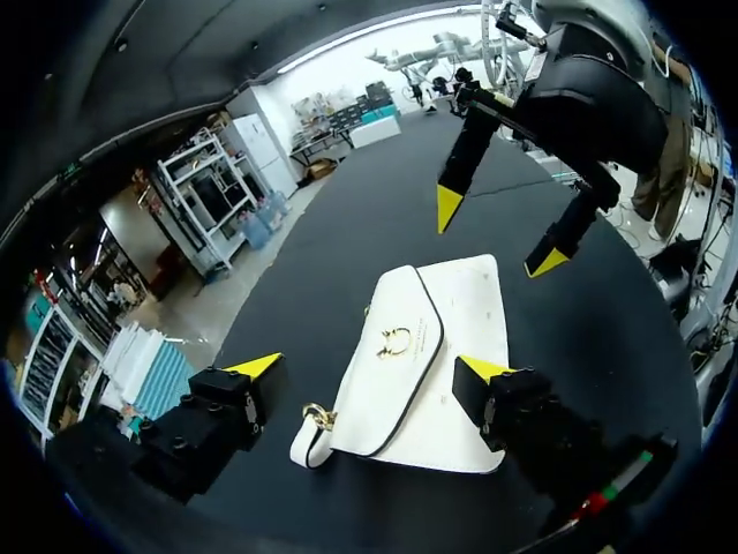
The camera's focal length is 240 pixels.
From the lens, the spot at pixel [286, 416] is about 249mm away.
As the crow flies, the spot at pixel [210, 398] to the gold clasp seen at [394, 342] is 165mm.
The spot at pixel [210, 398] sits 65mm from the camera.
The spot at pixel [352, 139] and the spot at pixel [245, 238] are 2983mm apart.
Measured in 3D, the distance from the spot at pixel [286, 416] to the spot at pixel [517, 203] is 494mm.
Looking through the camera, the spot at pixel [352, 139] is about 1469mm away.
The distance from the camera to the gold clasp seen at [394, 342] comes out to 209mm.
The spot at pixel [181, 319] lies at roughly 2742mm from the camera.
